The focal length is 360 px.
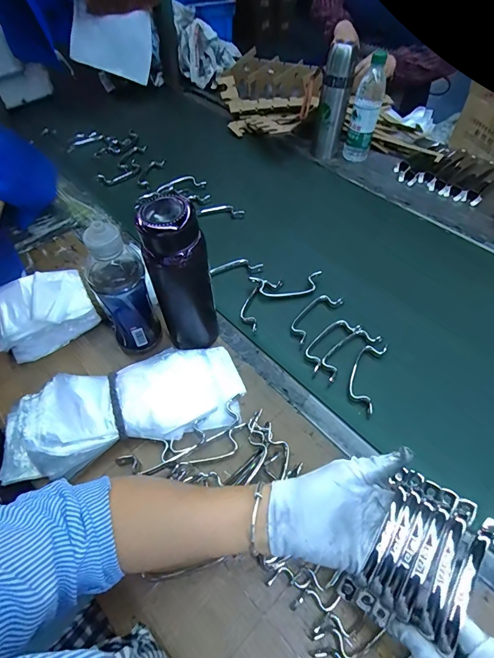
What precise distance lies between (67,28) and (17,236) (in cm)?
63.9

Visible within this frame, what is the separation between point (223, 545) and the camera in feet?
1.084

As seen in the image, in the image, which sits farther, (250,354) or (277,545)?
(250,354)

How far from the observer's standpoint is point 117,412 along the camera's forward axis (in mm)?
467

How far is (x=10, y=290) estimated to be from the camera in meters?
0.556

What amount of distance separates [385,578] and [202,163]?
35.48 inches

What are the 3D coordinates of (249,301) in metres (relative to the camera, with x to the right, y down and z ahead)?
(0.005, -0.047, 0.620)

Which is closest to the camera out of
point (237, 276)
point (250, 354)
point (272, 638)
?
point (272, 638)

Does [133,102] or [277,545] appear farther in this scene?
[133,102]

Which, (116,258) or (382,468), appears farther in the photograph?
(116,258)

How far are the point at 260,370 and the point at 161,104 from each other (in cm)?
100.4

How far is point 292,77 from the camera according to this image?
3.742 ft

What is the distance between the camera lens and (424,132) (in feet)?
3.152

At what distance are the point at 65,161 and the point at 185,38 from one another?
2.000ft

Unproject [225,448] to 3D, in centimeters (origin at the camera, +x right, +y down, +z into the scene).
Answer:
(-2.8, 16.0, 48.6)

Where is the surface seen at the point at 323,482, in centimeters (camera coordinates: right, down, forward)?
(6.8, 13.8, 32.5)

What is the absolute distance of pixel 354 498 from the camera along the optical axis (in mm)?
321

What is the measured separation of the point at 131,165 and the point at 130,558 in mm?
843

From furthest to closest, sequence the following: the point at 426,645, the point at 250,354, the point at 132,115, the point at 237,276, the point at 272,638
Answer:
the point at 132,115, the point at 237,276, the point at 250,354, the point at 272,638, the point at 426,645

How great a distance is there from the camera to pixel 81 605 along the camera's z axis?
1.324ft

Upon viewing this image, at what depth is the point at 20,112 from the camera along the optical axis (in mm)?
1091

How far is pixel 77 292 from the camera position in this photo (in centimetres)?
55.6

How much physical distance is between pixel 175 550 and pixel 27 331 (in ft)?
1.238
